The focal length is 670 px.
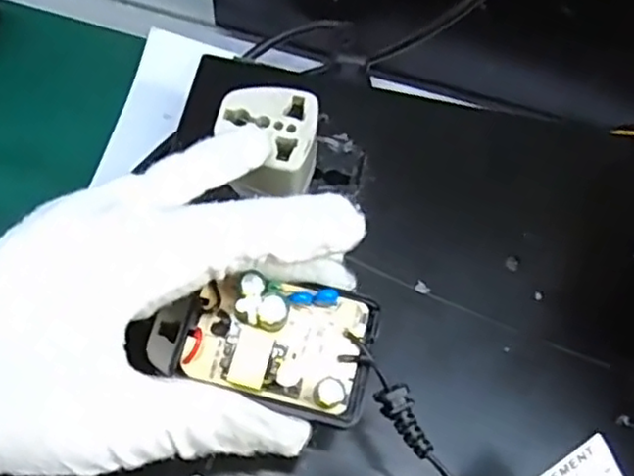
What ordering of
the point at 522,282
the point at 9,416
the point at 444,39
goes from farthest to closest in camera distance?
the point at 444,39, the point at 522,282, the point at 9,416

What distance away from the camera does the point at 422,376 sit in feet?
0.844

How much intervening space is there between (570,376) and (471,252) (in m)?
0.061

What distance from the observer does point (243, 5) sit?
0.375m

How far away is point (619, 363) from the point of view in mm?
263

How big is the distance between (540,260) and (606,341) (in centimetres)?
4.0

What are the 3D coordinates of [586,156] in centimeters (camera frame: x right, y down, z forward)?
(12.0, -3.6, 30.2)

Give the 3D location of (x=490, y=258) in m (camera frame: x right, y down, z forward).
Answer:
(0.072, 0.009, 0.280)

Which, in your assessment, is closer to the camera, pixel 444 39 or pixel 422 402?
pixel 422 402

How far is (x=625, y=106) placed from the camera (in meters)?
0.341

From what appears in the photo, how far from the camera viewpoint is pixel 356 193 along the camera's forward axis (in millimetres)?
283

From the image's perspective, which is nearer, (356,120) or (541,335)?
(541,335)

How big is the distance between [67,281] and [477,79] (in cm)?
24.8

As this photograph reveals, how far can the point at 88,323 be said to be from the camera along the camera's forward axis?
0.181 m

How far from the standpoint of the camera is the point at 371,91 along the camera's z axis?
1.064 ft

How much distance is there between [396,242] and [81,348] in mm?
139

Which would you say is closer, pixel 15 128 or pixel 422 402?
pixel 422 402

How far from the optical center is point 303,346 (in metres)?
0.204

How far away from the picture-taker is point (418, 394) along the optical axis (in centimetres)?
25.4

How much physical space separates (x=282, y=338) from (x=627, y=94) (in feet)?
0.777

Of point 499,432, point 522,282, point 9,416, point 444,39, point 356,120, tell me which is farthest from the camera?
point 444,39

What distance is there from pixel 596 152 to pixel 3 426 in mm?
258

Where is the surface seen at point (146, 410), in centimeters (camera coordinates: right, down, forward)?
(-4.7, 4.7, 18.4)
